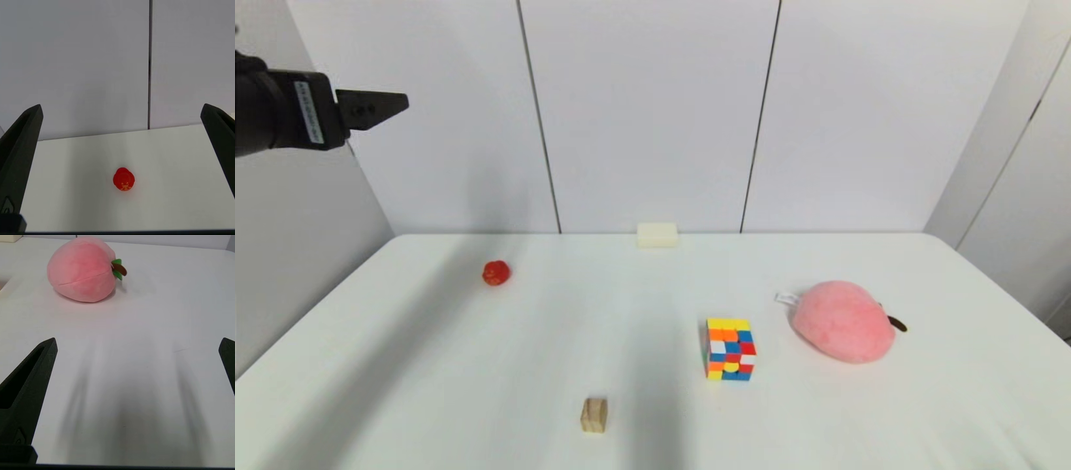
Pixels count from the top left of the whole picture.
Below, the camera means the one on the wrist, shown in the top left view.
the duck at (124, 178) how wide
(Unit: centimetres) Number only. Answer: 4.7
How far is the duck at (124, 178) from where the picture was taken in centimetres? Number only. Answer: 44.2
